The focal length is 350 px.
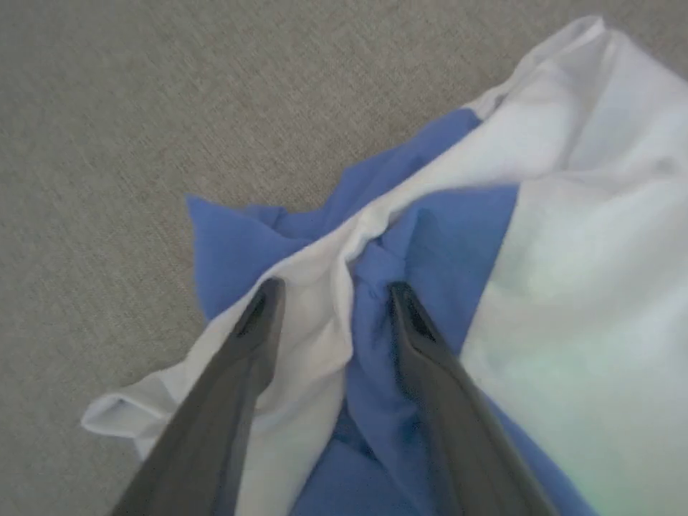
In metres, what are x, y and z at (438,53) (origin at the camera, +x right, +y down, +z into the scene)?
(0.031, -0.067, 0.116)

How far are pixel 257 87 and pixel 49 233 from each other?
85mm

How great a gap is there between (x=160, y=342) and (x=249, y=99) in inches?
3.29

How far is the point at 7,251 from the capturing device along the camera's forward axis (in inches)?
4.33

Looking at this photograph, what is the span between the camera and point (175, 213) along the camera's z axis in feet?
0.362

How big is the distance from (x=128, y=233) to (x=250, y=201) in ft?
0.136

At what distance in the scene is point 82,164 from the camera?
4.39 inches

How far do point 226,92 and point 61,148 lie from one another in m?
0.060

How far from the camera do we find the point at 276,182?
0.111 metres

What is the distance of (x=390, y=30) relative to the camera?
11.6 centimetres

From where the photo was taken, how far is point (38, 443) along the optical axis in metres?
0.107

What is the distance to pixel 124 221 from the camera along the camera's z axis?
110mm

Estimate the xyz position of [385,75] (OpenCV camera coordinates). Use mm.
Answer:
(13, -59, 115)

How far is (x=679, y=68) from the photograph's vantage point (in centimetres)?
12.0

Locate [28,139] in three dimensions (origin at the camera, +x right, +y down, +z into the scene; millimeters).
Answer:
(-109, -41, 112)

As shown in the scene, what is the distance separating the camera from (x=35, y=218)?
0.110 meters

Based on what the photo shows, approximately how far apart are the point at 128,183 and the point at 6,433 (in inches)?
3.73
